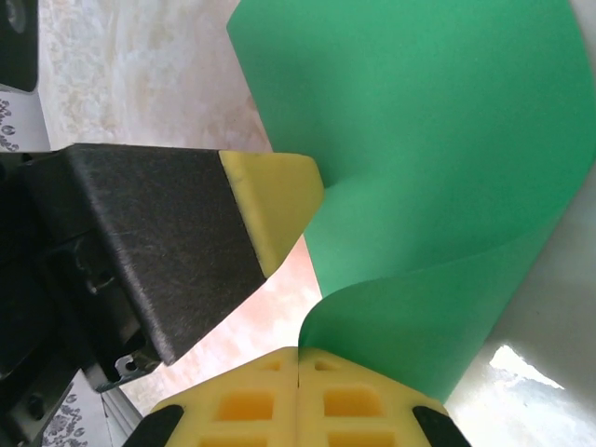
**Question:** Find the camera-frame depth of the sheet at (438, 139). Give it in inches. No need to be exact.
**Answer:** Around 4 inches.

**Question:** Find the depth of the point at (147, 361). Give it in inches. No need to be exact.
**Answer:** Around 4 inches.

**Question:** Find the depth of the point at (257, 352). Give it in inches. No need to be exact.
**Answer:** Around 7 inches.

